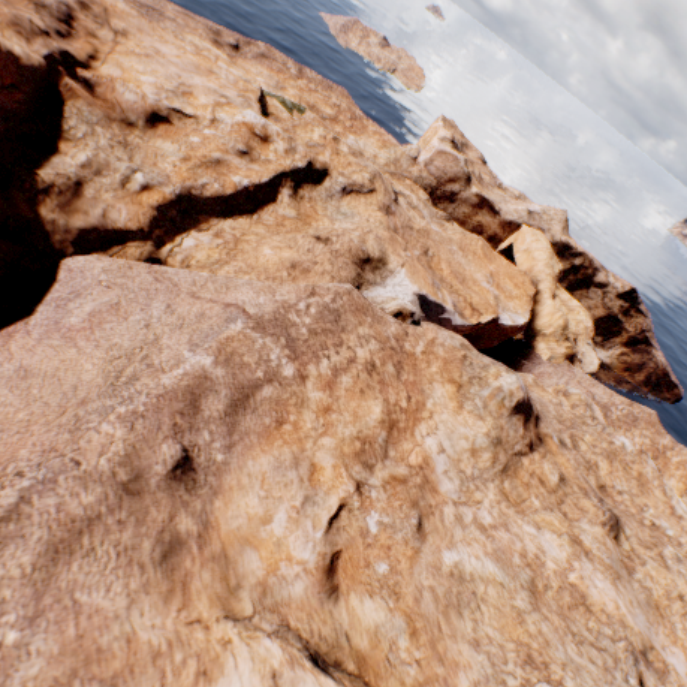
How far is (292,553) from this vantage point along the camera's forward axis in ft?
53.8

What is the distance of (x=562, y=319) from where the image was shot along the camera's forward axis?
160ft

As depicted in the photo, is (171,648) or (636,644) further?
(636,644)

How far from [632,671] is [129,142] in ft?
121

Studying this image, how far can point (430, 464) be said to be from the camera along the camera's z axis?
73.7 ft

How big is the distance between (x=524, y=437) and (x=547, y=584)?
328 inches

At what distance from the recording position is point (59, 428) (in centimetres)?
1571

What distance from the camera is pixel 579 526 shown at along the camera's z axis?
24520 mm

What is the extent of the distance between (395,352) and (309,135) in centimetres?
2299

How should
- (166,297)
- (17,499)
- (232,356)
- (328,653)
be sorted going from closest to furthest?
(17,499) < (328,653) < (232,356) < (166,297)

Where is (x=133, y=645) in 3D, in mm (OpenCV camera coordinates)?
(-5112, 7432, 11849)

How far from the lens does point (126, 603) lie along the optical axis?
488 inches

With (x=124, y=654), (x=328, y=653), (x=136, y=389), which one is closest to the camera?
(x=124, y=654)

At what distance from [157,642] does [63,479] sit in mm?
5183

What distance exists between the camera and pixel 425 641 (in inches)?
642

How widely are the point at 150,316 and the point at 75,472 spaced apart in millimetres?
8532

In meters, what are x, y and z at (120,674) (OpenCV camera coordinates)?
(-5.24, 7.82, 11.40)

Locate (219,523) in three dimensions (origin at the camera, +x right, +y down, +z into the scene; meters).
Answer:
(-4.00, 5.86, 15.68)

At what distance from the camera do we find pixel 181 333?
782 inches

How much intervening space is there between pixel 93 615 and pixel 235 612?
3835 mm

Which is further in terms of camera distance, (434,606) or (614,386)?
(614,386)

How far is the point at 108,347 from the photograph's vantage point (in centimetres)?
1931

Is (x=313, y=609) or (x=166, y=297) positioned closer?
(x=313, y=609)
